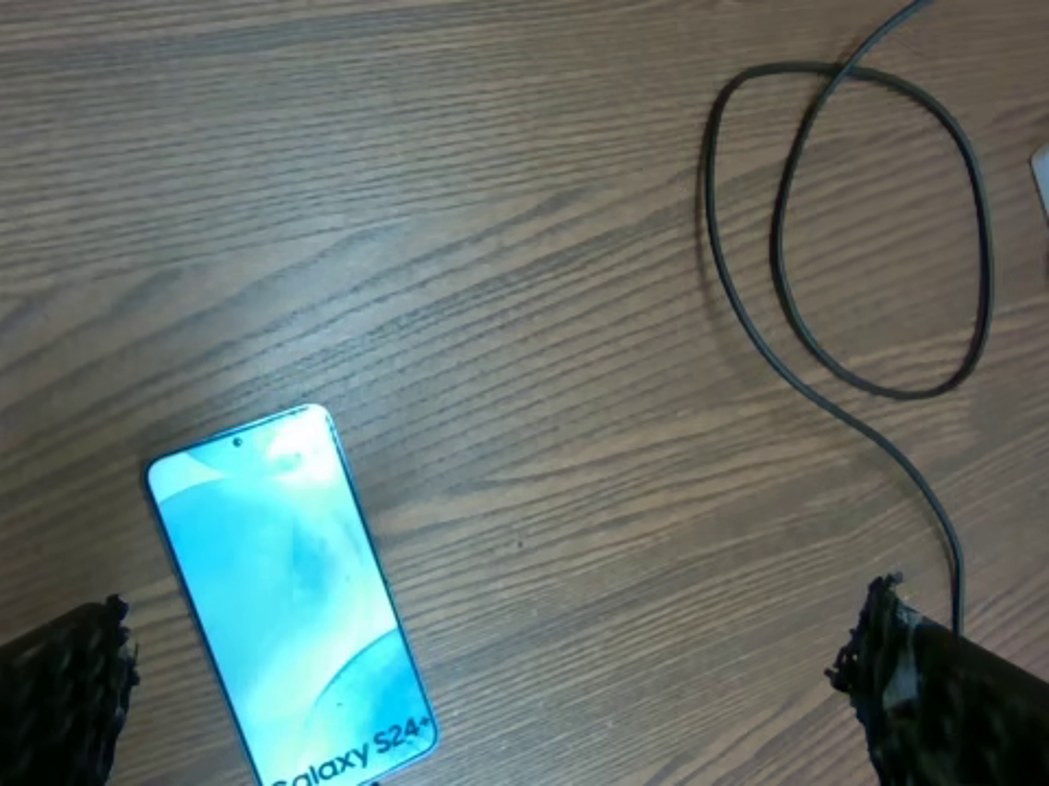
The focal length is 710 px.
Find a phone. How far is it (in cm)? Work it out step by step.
Location: (261, 516)
Edge pixels: (204, 638), (384, 576)
Size in the image = √((384 − 204)² + (638 − 576)²) = 190 px
Physical size ≈ 7.4 cm
Distance = focal length × physical size ÷ size in the image = 710 × 7.4 ÷ 190 = 27.7 cm
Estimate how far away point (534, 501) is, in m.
0.329
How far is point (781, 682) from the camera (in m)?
0.372
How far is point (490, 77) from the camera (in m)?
0.326
